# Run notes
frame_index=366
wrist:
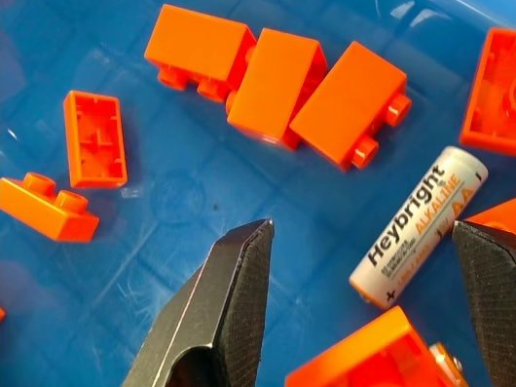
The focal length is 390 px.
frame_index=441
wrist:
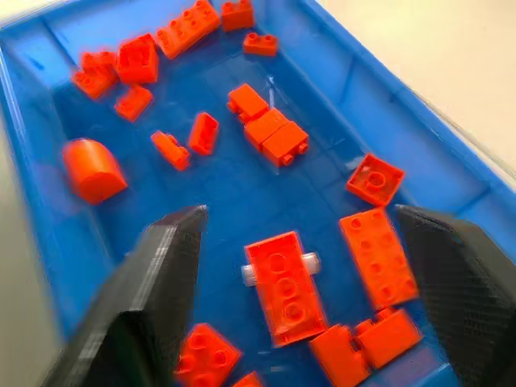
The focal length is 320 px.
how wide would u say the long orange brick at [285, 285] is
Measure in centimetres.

Roughly 3.0 centimetres.

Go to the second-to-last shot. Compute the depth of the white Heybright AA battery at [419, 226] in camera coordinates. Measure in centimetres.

Roughly 11.7 centimetres.

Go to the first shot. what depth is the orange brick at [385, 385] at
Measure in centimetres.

That's 9.4 centimetres.

